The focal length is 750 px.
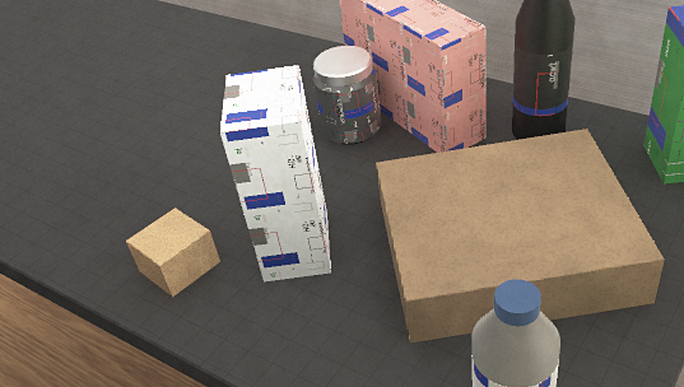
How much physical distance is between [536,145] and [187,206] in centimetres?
38.2

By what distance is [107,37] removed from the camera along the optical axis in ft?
3.882

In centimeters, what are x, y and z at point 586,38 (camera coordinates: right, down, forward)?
(35.3, -22.3, 109.0)

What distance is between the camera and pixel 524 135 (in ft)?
2.770

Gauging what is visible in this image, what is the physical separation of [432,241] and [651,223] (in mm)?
231

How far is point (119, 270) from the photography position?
2.545 feet

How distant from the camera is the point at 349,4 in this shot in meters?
0.883

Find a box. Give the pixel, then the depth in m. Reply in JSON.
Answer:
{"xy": [173, 251], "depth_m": 0.720}

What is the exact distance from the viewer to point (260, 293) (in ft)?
2.377

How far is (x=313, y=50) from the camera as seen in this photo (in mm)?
1073

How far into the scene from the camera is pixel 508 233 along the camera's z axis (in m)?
0.663

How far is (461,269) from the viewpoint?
0.637m

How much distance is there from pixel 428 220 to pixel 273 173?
150 mm

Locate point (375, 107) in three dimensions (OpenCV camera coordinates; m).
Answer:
(0.038, -0.099, 0.871)

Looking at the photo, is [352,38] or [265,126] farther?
[352,38]

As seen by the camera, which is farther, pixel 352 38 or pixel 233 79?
pixel 352 38

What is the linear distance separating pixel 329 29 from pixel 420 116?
0.578 metres
